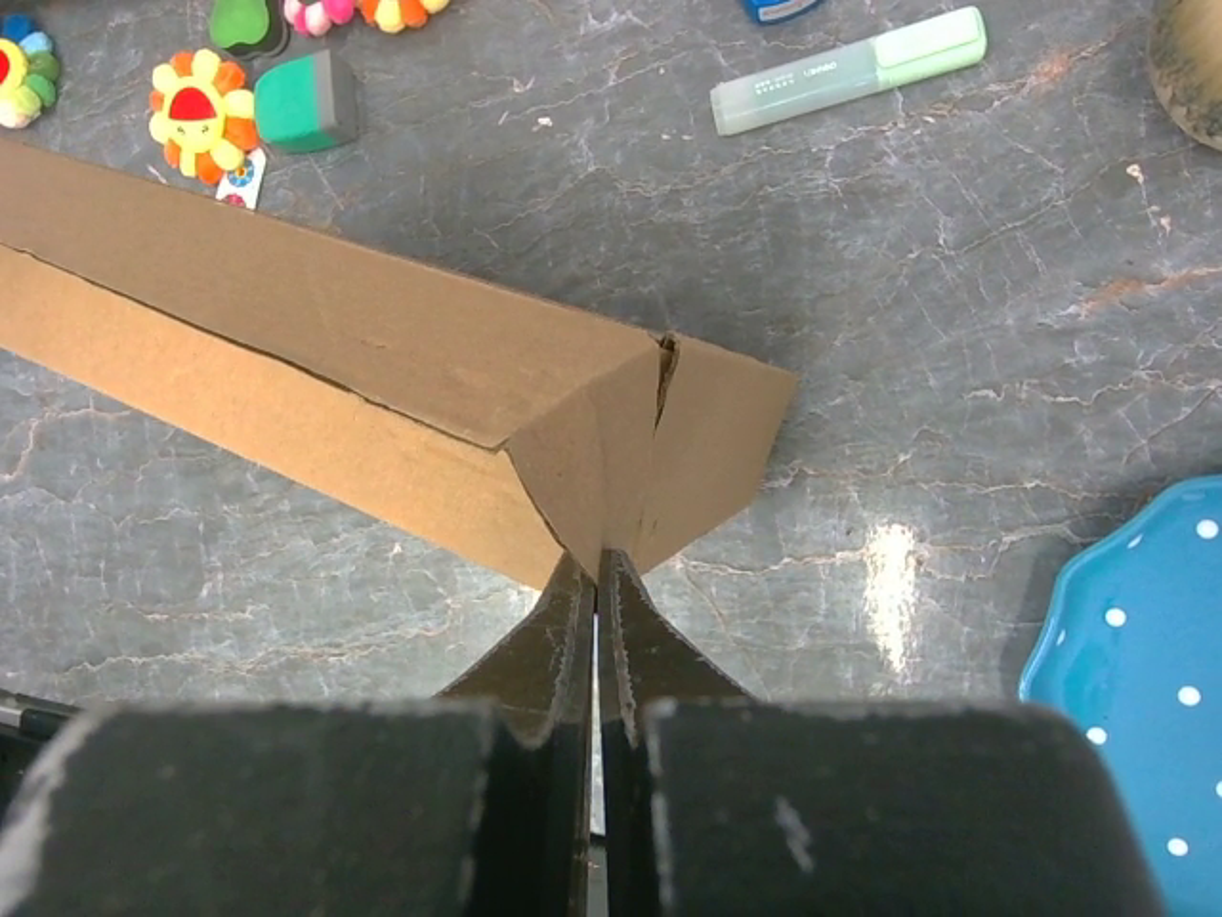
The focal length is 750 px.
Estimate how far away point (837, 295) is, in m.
0.339
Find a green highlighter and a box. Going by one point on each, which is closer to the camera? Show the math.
Green highlighter: pixel (948, 42), depth ≈ 31.4 cm
Box: pixel (506, 425), depth ≈ 12.9 cm
Depths: 12.9 < 31.4
Closer: box
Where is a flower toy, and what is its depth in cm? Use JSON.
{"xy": [201, 104], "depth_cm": 41.0}
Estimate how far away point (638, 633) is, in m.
0.099
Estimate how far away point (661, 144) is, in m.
0.362
